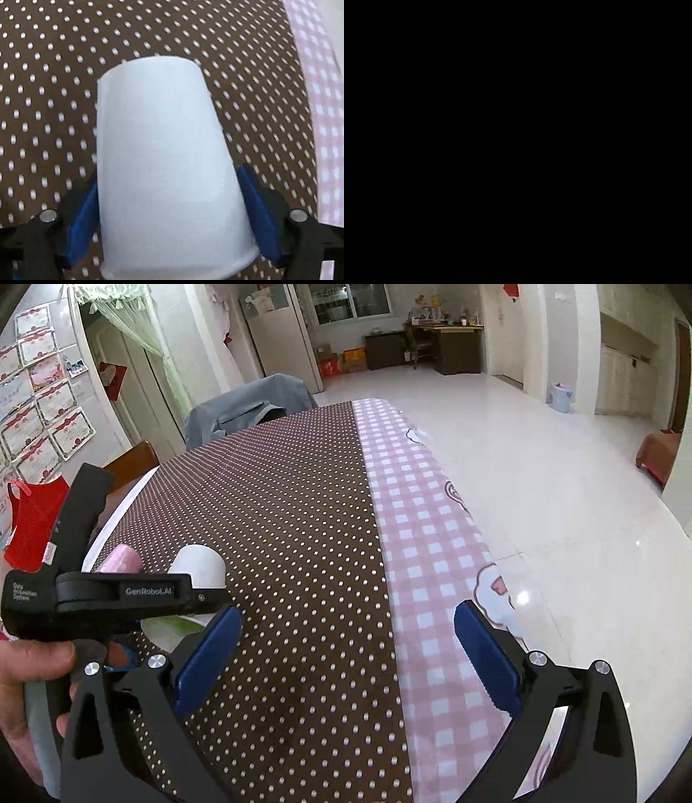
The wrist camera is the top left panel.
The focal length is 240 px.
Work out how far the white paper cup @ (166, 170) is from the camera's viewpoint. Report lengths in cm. 8.5
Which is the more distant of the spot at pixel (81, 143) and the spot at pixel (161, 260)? spot at pixel (81, 143)
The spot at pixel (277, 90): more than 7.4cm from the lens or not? yes
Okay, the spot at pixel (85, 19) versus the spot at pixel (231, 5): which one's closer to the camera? spot at pixel (85, 19)
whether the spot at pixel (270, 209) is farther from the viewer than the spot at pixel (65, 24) no
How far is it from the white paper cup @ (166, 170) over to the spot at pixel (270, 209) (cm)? 4.2
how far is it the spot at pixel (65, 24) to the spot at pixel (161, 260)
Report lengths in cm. 14.1
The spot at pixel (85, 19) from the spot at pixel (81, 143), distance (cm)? 8.1
